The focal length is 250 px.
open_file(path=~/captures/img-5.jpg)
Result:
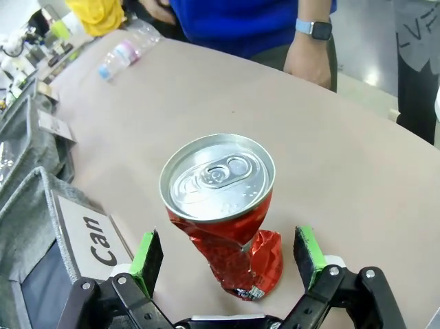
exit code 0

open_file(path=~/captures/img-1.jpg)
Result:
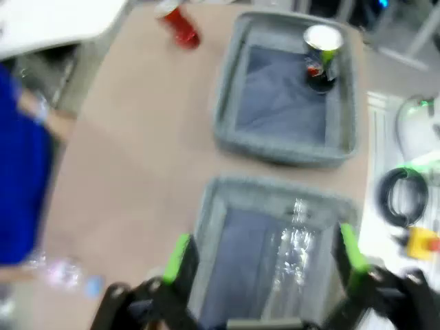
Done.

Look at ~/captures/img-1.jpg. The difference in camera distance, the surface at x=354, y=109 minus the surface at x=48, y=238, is -0.055 meters.
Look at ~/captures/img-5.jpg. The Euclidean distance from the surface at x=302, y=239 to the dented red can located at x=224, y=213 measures 0.052 meters.
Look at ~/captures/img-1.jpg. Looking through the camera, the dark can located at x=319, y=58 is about 0.338 meters away.
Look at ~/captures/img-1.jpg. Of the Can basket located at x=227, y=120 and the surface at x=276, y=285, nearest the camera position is the surface at x=276, y=285.
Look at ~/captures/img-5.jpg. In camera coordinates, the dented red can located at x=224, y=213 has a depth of 0.095 meters.
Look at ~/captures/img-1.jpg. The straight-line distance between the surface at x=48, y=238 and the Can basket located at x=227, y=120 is 0.425 meters.
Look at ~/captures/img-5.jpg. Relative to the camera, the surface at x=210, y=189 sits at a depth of 0.105 meters.
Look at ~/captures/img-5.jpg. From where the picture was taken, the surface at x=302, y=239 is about 0.121 meters away.
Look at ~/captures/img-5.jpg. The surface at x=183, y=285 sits 0.206 meters from the camera.
